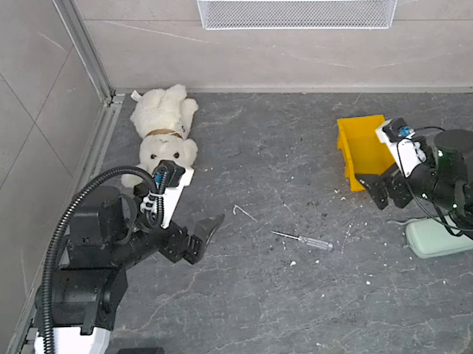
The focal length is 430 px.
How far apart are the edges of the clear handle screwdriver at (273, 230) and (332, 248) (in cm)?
13.4
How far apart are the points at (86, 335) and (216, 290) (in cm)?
44.5
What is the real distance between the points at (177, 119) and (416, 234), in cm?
61.5
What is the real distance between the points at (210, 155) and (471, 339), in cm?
70.5
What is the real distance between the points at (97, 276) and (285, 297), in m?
0.464
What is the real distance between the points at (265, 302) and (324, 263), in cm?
14.5
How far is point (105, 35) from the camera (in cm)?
112.3
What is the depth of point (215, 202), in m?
1.007
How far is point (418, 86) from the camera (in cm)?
127.8
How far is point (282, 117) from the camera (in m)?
1.174
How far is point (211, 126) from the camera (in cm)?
115.7
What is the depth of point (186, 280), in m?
0.889
